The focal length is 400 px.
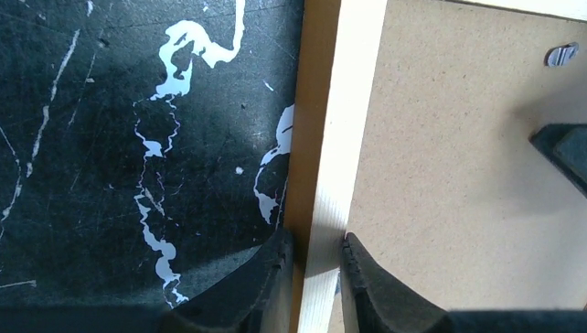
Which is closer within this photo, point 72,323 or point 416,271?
point 72,323

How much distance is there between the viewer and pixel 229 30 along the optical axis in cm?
11.4

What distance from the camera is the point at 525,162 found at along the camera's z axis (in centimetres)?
19.3

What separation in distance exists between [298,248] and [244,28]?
0.075 metres

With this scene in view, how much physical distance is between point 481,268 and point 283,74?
0.555 feet

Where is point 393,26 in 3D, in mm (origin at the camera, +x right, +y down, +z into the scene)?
(32, -44, 124)

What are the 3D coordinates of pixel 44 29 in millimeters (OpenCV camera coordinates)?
(-57, -31, 97)

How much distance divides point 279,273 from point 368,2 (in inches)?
2.99

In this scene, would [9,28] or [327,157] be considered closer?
[9,28]

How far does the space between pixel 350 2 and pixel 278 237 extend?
2.92 inches

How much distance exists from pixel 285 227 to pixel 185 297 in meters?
0.045

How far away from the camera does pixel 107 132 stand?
0.365ft

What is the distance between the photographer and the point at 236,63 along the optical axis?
0.119 metres

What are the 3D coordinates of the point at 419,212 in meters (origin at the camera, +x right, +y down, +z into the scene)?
(0.056, 0.020, 0.170)

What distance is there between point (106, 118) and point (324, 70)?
0.199 ft

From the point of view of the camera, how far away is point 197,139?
123 millimetres

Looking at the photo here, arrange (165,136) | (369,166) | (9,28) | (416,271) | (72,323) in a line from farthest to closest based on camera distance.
(416,271), (369,166), (165,136), (9,28), (72,323)

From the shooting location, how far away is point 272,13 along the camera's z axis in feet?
0.385

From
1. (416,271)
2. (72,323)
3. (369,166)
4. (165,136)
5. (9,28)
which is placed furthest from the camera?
(416,271)

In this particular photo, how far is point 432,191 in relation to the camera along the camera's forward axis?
6.61 inches

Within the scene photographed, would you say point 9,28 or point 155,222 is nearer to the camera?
point 9,28

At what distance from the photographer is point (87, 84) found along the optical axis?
0.105m

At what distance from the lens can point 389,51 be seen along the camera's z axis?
127 mm
